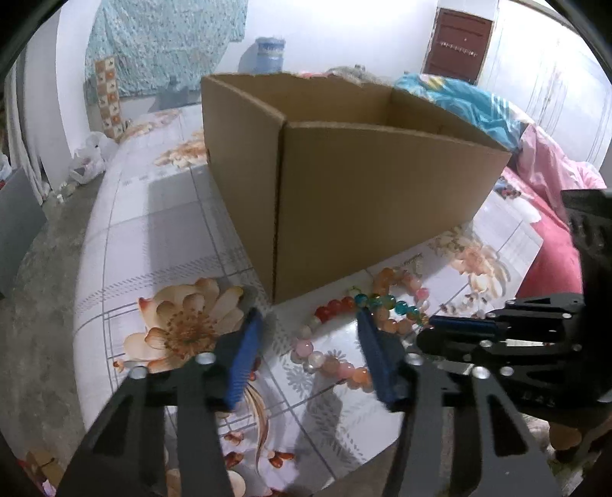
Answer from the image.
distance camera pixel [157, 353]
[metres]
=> Somewhere near 0.107 metres.
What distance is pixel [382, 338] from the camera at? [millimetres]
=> Roughly 89 millimetres from the viewpoint.
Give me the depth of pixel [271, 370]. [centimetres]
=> Depth: 11.6 centimetres.
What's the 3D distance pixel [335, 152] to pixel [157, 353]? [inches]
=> Somewhere around 5.3 inches.
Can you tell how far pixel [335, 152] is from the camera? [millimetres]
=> 77 millimetres from the camera.
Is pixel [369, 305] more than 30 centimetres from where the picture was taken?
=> no
